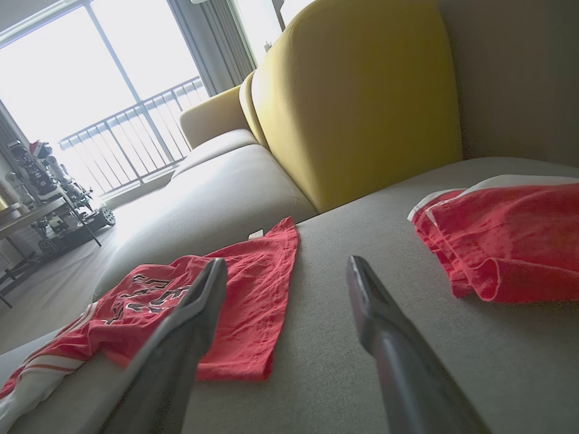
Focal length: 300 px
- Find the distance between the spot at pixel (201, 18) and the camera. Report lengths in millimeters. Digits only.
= 2910
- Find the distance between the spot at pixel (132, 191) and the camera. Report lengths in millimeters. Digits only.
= 3450
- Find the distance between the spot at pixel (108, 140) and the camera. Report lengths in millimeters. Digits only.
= 3290
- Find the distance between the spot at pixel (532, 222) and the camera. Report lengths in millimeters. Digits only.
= 233
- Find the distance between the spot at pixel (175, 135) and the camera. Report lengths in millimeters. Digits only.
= 3400
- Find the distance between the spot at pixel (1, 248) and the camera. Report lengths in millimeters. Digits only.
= 2404
